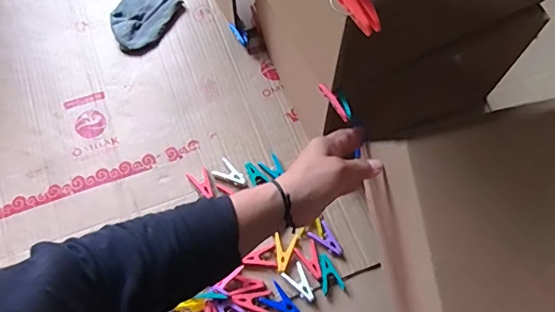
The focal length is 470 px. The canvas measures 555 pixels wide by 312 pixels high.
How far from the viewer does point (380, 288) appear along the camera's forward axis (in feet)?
2.076

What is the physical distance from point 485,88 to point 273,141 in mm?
317

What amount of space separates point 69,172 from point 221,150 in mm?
221

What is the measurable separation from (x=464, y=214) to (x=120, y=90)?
0.542 metres

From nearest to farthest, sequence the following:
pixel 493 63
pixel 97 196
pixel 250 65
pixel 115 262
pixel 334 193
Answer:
pixel 115 262, pixel 334 193, pixel 493 63, pixel 97 196, pixel 250 65

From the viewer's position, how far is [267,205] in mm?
424

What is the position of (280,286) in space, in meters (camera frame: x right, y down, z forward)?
(0.004, 0.175, 0.631)

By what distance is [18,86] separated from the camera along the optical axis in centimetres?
73.0

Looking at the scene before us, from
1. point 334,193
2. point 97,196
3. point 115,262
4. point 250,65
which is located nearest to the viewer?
point 115,262

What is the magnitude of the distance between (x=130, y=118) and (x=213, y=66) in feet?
0.511

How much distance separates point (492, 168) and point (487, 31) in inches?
8.36

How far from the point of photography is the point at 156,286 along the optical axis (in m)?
0.378

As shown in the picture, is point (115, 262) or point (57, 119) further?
point (57, 119)

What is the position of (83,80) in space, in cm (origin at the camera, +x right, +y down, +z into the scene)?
(-30.5, -11.9, 74.0)

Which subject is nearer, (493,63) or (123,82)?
(493,63)

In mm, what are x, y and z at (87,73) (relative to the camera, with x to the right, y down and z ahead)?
(-300, -131, 745)

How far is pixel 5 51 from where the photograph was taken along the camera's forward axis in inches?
29.44

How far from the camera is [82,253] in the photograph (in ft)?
1.181

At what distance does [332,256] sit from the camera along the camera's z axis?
64.6 cm

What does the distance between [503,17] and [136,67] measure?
0.532 m

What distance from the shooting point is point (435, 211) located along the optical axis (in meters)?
0.422

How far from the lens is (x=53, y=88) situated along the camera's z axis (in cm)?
73.1

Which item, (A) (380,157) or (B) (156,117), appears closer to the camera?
(A) (380,157)
